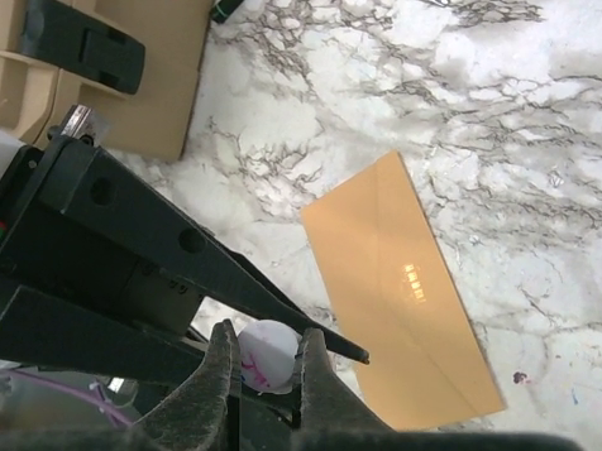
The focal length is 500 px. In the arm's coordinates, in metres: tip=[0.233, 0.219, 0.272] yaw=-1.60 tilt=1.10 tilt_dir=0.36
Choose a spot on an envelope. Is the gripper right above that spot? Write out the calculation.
Envelope: pixel (426, 378)
Where the gripper would land: (513, 324)
Gap right in the image ~ -0.066 m
Gap up in the image ~ -0.042 m
Image right, in the arm's axes = (cos(yaw), sin(yaw)) = (cos(-1.60), sin(-1.60)) = (-0.029, -1.000)
Image up, in the arm's axes = (-sin(yaw), cos(yaw)) = (1.000, -0.029)
Move = gap right * image right + gap up * image up = -0.066 * (-0.029, -1.000) + (-0.042) * (1.000, -0.029) = (-0.040, 0.067) m
Target = tip + move = (0.233, 0.219) + (-0.040, 0.067) = (0.193, 0.286) m
Distance to move = sqrt((-0.040)**2 + 0.067**2) = 0.078 m
Lined up (within 0.02 m)? 0.078 >= 0.02, so no
